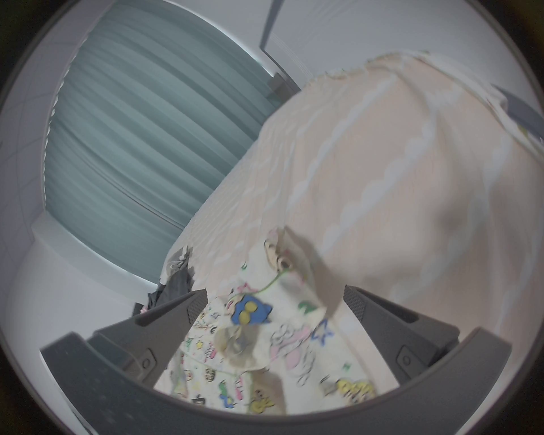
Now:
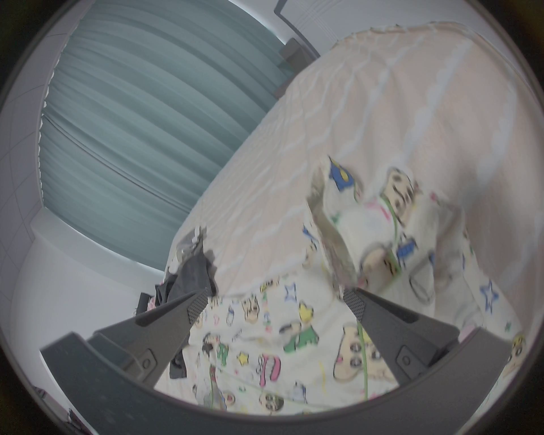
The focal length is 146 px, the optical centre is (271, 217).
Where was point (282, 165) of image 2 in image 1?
[241, 206]
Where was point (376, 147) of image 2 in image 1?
[279, 207]
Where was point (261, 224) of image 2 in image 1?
[222, 251]
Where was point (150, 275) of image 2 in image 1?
[144, 287]
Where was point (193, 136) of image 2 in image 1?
[189, 161]
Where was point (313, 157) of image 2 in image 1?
[255, 205]
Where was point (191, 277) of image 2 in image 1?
[175, 288]
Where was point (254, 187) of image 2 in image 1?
[226, 219]
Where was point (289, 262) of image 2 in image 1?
[229, 280]
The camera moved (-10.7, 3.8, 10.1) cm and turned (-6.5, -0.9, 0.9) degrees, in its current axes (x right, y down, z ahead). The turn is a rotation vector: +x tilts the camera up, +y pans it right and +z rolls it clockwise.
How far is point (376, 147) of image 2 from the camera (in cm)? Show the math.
In image 1: (279, 207)
Lens distortion: too large to triangulate
Depth by eye ≈ 13.9 cm
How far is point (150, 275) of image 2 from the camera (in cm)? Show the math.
In image 1: (144, 287)
Lens distortion: too large to triangulate
Depth by eye ≈ 193.0 cm
